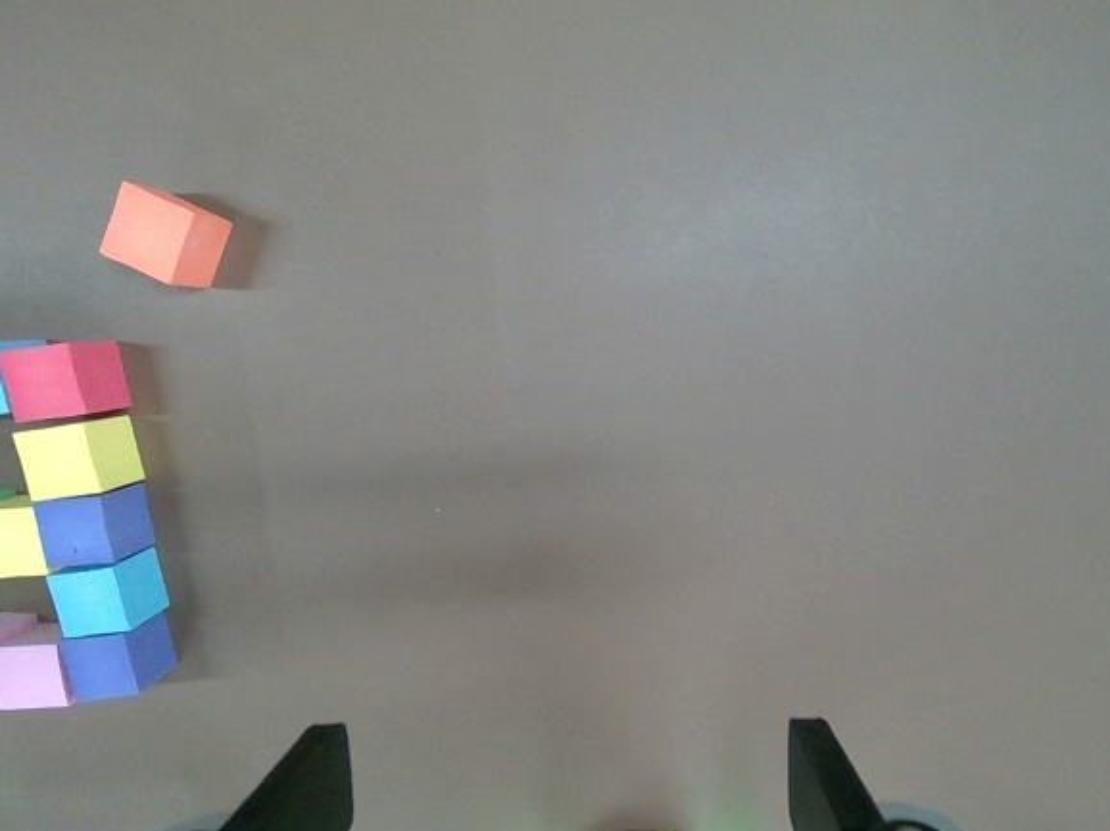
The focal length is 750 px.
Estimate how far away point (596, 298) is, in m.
0.65
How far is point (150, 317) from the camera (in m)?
0.66
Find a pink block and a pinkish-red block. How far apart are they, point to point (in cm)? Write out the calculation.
Pink block: pixel (31, 666), depth ≈ 65.6 cm
Pinkish-red block: pixel (160, 235), depth ≈ 58.4 cm
Gap across the image ≈ 39.7 cm
Depth gap = 65.6 − 58.4 = 7.2 cm
Straight-line distance = √(gap across the image² + depth gap²) = √(39.7² + 7.2²) = 40.3 cm
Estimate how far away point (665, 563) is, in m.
0.69
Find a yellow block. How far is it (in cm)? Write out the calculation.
Position in the image: (79, 459)
Opposite edges: (74, 424), (85, 495)
Apparent span = √((85 − 74)² + (495 − 424)²) = 72 px
True span ≈ 6.0 cm
Distance from the camera = focal length × true span / apparent span = 750 × 6.0 / 72 = 62.5 cm
